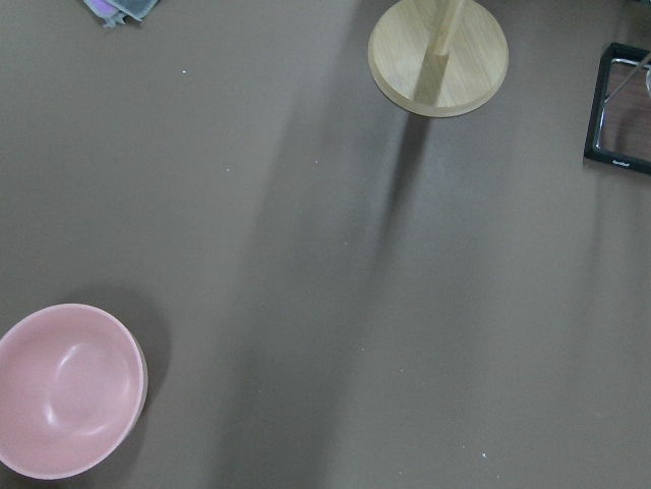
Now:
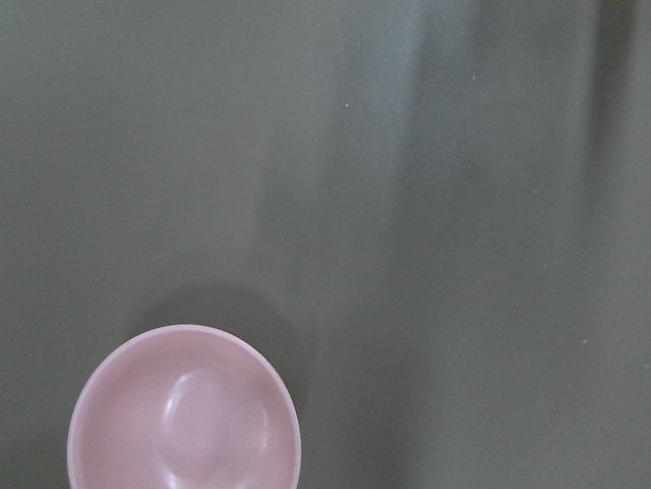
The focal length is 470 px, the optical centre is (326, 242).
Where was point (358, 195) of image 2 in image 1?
[227, 234]
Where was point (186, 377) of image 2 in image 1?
[77, 346]
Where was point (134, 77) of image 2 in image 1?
[85, 133]
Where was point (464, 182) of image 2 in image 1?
[300, 235]
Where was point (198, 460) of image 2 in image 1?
[74, 409]
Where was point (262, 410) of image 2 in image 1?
[128, 376]
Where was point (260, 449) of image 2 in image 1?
[121, 405]
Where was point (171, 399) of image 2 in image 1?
[62, 361]
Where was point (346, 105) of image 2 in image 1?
[229, 172]
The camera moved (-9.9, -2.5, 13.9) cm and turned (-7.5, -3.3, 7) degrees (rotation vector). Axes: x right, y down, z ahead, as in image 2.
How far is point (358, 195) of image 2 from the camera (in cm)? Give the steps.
In image 1: (227, 234)
Lens distortion: small
Without the rotation = (227, 234) rotated by (7.5, 3.3, -7) degrees = (250, 183)
Disparity in x = 250 - 358 = -108 px
Pixels from centre = 250 - 326 = -76 px
Depth = (focal length * move right - pixels from centre * move ahead) / disparity = (470 * (-9.9) - (-76) * 13.9) / (-108) = (-4653 - (-1056.4)) / (-108) = -3596.6 / (-108) = 33.3 cm
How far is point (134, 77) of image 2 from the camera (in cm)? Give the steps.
In image 1: (85, 133)
Lens distortion: small
Without the rotation = (85, 133) rotated by (7.5, 3.3, -7) degrees = (95, 99)
Disparity in x = 95 - 134 = -39 px
Pixels from centre = 95 - 326 = -231 px
Depth = (focal length * move right - pixels from centre * move ahead) / disparity = (470 * (-9.9) - (-231) * 13.9) / (-39) = (-4653 - (-3210.9)) / (-39) = -1442.1 / (-39) = 37.0 cm
